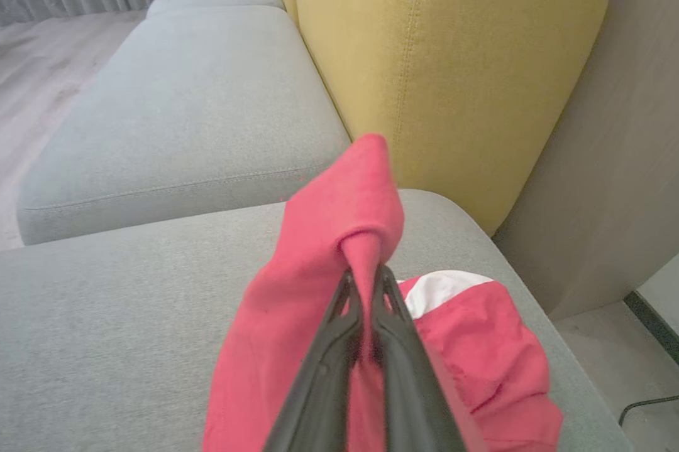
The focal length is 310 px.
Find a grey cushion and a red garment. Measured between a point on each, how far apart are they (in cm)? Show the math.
Grey cushion: pixel (202, 129), depth ≈ 52.2 cm
Red garment: pixel (506, 371), depth ≈ 21.0 cm
Difference across the image ≈ 47.2 cm
Depth difference = 52.2 − 21.0 = 31.2 cm
Straight-line distance = √(difference across the image² + depth difference²) = √(47.2² + 31.2²) = 56.6 cm
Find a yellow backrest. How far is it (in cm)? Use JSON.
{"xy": [451, 73], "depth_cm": 39.0}
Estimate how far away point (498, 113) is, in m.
0.447
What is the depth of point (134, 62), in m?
0.718
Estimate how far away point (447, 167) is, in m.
0.500
